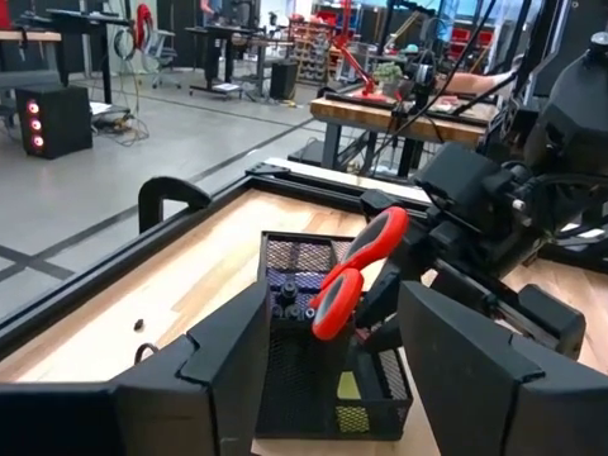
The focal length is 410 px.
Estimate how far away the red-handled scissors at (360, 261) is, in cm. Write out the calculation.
Real span ≈ 7.6 cm
Opposite edges: (313, 332), (397, 207)
Span in pixels = √((397 - 313)² + (332 - 207)²) = 151 px
Depth = focal length × real span / span in pixels = 410 × 7.6 / 151 = 20.6 cm
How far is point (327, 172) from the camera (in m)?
0.78
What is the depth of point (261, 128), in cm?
430.8
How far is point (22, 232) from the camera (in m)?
2.05
